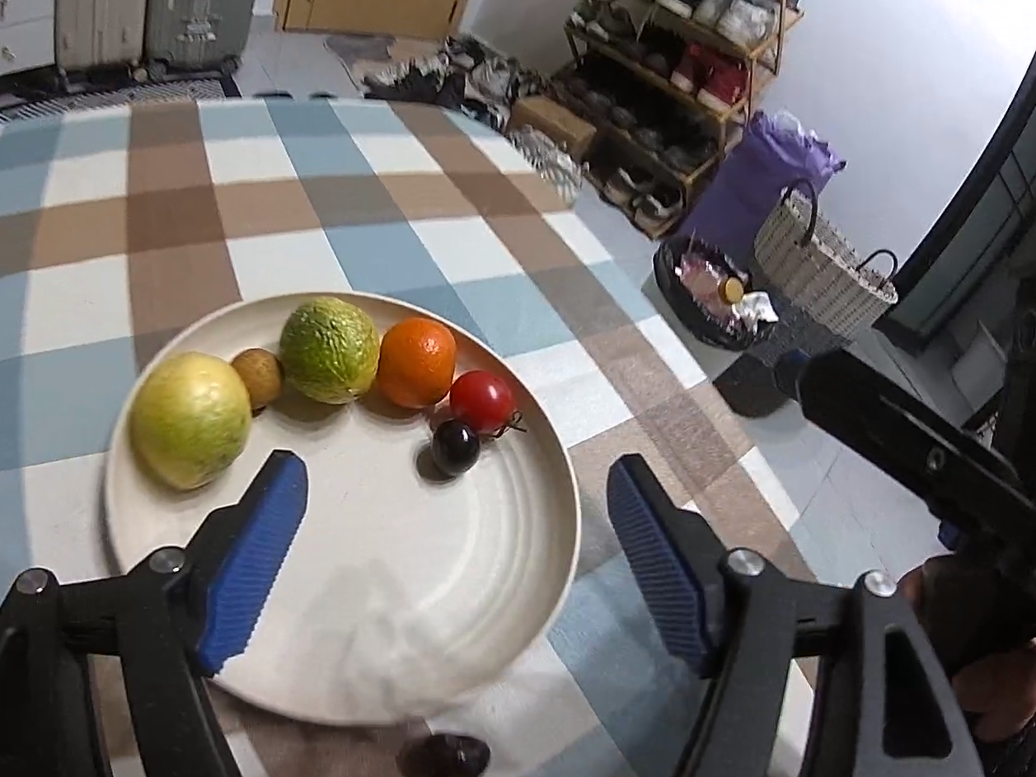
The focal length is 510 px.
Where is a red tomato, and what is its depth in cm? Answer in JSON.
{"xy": [483, 399], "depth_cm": 23.2}
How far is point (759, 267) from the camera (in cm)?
93.7
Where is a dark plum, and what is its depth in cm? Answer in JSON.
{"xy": [454, 447], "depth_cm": 21.8}
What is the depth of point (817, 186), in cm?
101.5
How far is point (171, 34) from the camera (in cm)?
118.9
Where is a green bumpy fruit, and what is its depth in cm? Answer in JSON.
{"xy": [329, 349], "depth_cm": 20.4}
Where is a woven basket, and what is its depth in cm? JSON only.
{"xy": [820, 276], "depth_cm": 80.4}
